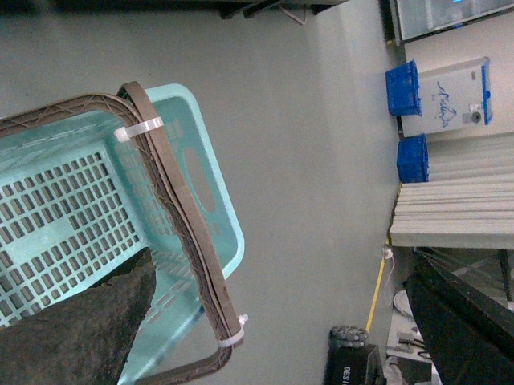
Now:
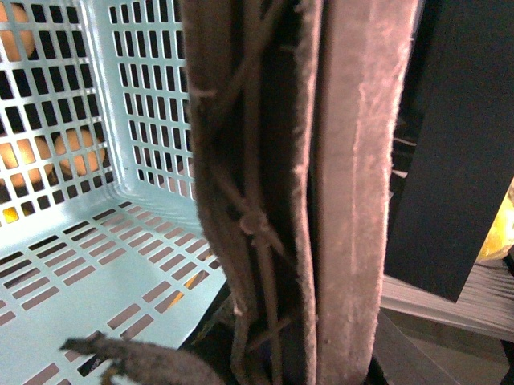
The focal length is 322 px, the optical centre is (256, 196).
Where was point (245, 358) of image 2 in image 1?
moved
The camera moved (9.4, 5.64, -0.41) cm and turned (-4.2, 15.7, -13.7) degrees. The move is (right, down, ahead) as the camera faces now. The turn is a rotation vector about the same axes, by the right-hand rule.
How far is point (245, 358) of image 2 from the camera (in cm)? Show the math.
Match in image 1: it moved, so can't triangulate
Estimated depth: about 7.3 cm
